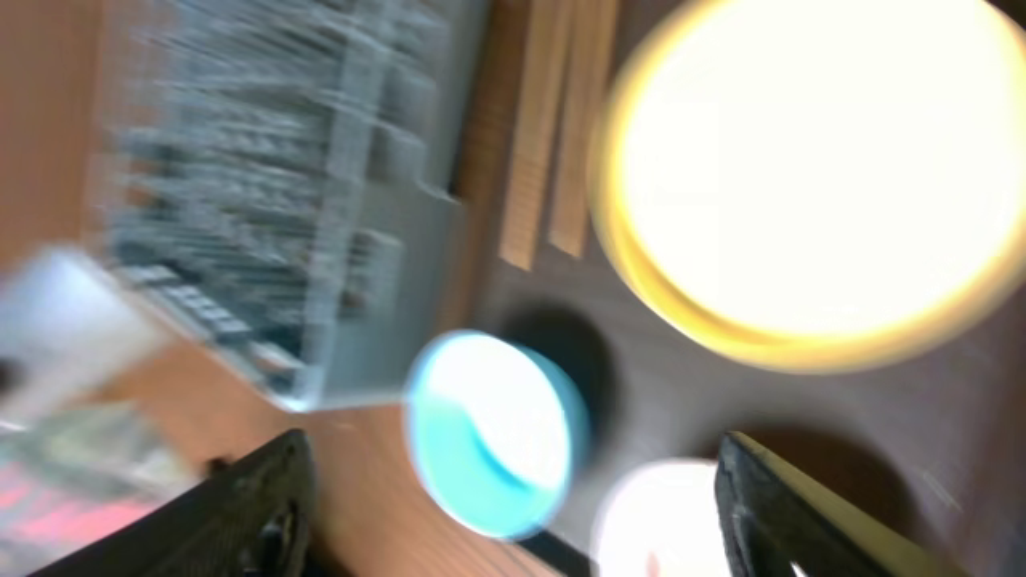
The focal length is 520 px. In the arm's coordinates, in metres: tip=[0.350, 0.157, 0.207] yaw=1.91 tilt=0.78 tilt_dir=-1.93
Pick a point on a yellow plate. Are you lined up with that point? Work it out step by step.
Yellow plate: pixel (786, 351)
Where the gripper would land if it went straight down: (762, 370)
Gap right in the picture ≈ 0.013 m
Gap up in the picture ≈ 0.010 m
Picture right, in the arm's axes = (cos(yaw), sin(yaw)) = (cos(1.91), sin(1.91)) = (-0.333, 0.943)
Picture up, in the arm's axes = (-sin(yaw), cos(yaw)) = (-0.943, -0.333)
Move = gap right × picture right + gap up × picture up = 0.013 × (-0.333, 0.943) + 0.010 × (-0.943, -0.333) = (-0.014, 0.009) m
Target = tip + move = (0.350, 0.157) + (-0.014, 0.009) = (0.336, 0.166) m
Distance to move = √((-0.014)² + 0.009²) = 0.017 m
Lined up (within 0.02 m)? 0.017 < 0.02, so yes
